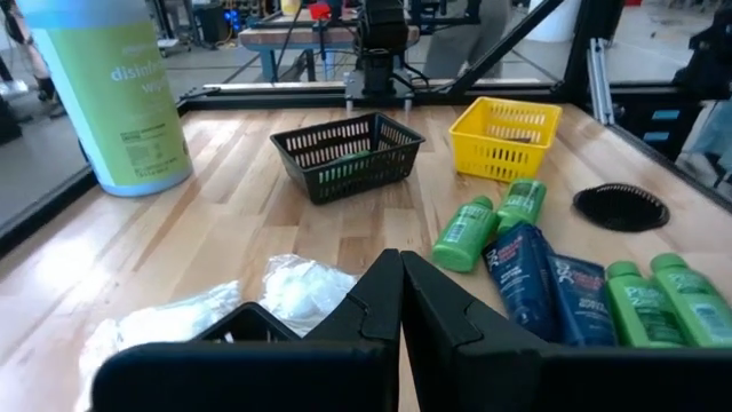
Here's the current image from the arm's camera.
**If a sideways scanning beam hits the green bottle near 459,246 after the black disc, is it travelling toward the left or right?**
Left.

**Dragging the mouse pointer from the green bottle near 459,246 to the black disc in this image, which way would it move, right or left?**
Right.

